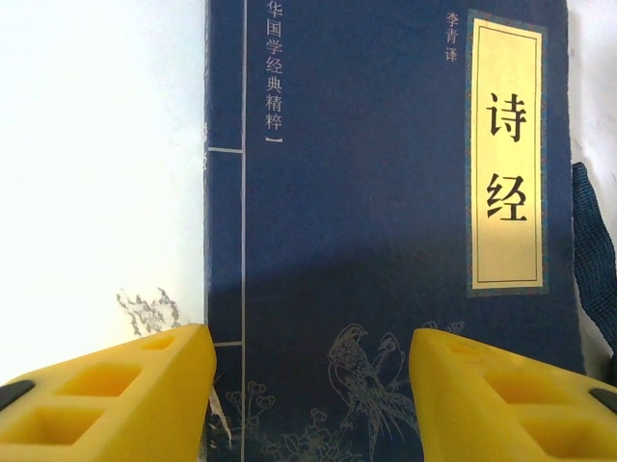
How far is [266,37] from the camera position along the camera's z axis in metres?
0.100

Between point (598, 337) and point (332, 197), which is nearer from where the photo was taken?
point (332, 197)

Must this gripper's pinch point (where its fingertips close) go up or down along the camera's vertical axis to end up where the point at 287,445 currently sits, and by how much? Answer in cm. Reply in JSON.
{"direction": "down", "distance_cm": 2.7}

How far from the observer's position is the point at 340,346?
0.345 feet

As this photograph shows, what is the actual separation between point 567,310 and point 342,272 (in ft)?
0.290

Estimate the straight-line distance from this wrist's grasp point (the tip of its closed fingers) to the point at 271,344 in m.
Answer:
0.011

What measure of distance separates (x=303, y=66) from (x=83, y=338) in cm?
9.0

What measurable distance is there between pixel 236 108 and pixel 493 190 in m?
0.088

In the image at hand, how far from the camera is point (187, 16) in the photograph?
10.2 cm

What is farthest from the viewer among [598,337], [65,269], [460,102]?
[598,337]

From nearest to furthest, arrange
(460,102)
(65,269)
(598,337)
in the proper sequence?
(65,269) < (460,102) < (598,337)

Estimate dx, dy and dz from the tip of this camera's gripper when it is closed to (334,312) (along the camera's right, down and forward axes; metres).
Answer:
(0.006, -0.007, 0.010)

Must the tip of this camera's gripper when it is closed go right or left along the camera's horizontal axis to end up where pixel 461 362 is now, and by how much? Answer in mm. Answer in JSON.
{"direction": "right", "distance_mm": 29}

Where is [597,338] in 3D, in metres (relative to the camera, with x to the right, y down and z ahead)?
(0.130, 0.049, 0.167)

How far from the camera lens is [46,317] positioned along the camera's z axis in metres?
0.087

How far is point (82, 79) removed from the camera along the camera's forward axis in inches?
3.63

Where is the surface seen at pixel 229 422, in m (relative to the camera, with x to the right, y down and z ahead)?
(-0.019, 0.048, 0.094)

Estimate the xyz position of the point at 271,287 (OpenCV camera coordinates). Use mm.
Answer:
(-9, 15, 99)

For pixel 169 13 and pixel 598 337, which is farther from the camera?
pixel 598 337

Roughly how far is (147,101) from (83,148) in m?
0.020

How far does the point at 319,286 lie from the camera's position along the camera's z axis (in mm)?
103

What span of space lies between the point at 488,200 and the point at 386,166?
40 mm

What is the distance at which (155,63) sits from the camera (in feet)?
0.325

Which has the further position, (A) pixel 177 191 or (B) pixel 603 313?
(B) pixel 603 313

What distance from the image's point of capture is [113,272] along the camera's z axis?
3.68 inches

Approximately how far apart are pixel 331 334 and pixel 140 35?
0.095 m

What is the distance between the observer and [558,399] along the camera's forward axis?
2.41 inches
